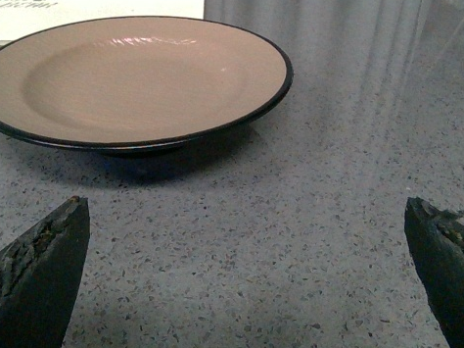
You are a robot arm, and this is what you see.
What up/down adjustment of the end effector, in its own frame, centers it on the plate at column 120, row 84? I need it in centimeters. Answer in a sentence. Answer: The TCP, moving up or down in the gripper's own frame to center on the plate at column 120, row 84, needs to go 6.2 centimeters down.
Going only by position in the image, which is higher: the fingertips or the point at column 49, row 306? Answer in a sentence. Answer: In the image, the fingertips appear higher than the point at column 49, row 306.
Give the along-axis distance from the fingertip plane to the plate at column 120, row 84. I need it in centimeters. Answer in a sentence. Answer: For the fingertips to be even with the plate at column 120, row 84, the arm must advance 21.1 centimeters.
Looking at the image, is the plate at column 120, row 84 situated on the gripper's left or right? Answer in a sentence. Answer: Relative to the gripper, the plate at column 120, row 84 is on the left.
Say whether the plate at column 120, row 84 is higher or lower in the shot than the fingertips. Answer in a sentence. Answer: The plate at column 120, row 84 is higher in the shot.
